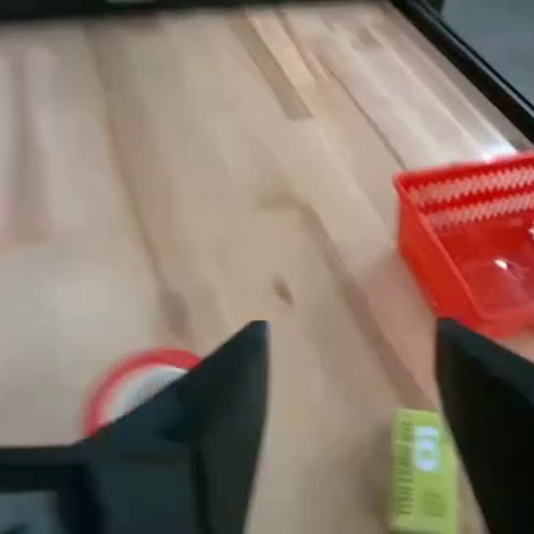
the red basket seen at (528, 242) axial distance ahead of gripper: 25 cm
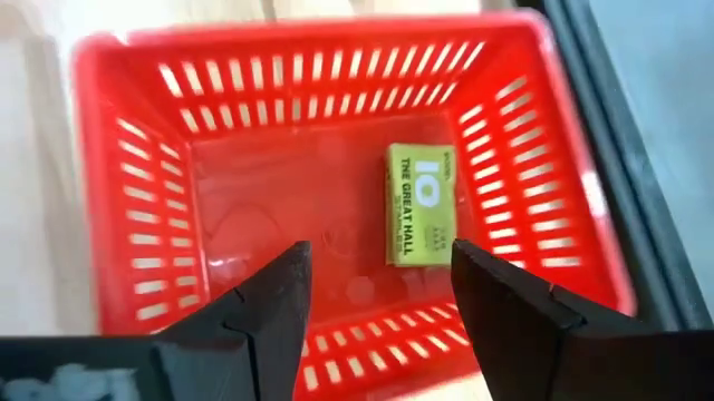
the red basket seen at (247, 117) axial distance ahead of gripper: 5 cm
